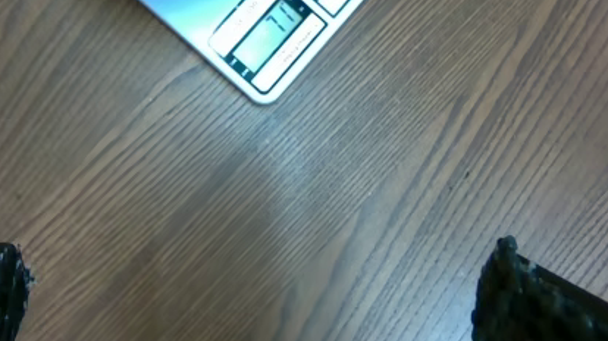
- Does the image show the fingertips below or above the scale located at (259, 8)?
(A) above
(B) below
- B
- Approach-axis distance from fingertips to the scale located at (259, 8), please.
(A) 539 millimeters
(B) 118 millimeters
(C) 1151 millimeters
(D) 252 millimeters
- D
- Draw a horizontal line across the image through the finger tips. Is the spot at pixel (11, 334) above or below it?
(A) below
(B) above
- A
